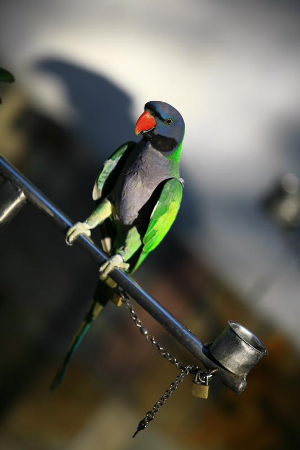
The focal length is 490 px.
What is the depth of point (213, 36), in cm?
73.7
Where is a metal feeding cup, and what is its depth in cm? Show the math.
Pixel: (237, 349)
Endpoints: (218, 336), (257, 362)
Size in pixels = √((257 − 218)² + (362 − 336)²) = 47 px
True size ≈ 4.5 cm
Depth = focal length × true size ÷ size in pixels = 490 × 4.5 ÷ 47 = 46.9 cm
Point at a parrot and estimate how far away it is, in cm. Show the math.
Pixel: (133, 204)
Endpoints: (52, 388), (169, 105)
Size in pixels = √((169 − 52)² + (388 − 105)²) = 306 px
True size ≈ 34.9 cm
Depth = focal length × true size ÷ size in pixels = 490 × 34.9 ÷ 306 = 55.9 cm
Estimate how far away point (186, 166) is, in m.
0.802
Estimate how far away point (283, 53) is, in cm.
73.4
